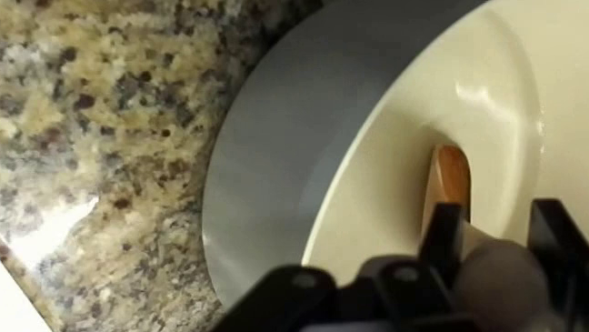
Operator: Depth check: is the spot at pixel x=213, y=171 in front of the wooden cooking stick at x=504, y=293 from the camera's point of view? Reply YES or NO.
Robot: NO.
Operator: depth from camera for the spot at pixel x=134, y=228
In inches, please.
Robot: About 12.1 inches.
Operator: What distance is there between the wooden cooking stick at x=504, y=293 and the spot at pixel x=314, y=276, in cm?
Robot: Best guess: 4.1 centimeters.
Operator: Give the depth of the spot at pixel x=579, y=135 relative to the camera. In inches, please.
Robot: 14.8 inches or so.
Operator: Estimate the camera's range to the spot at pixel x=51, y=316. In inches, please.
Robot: 11.9 inches from the camera.
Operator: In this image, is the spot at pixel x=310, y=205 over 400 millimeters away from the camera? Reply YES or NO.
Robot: NO.
